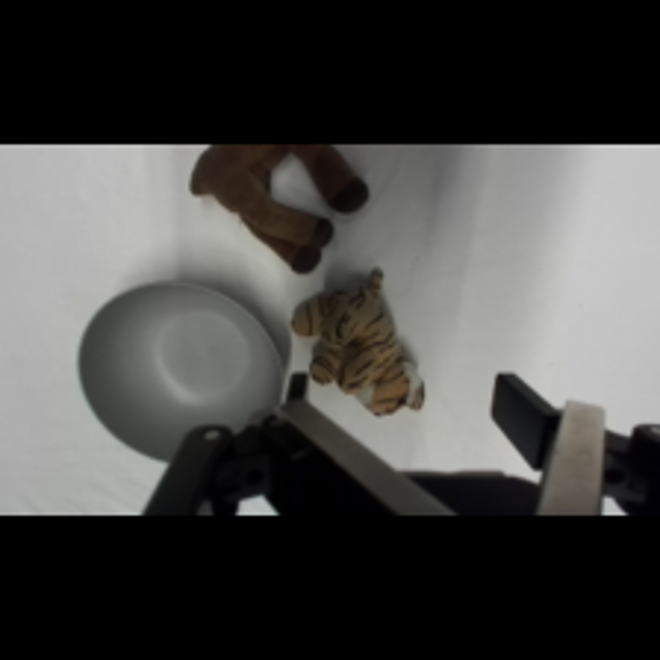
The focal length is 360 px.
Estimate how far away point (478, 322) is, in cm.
35.9
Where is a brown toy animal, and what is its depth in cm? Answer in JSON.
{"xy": [254, 198], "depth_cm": 28.4}
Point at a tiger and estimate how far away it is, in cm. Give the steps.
Location: (357, 343)
Edge pixels: (332, 288), (379, 413)
Size in the image = √((379 − 332)² + (413 − 288)²) = 134 px
Real size ≈ 12.5 cm
Distance = focal length × real size / size in the image = 360 × 12.5 / 134 = 33.6 cm
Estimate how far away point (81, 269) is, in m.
0.341
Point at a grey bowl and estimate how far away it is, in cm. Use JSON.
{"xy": [178, 360], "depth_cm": 36.8}
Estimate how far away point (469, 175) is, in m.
0.317
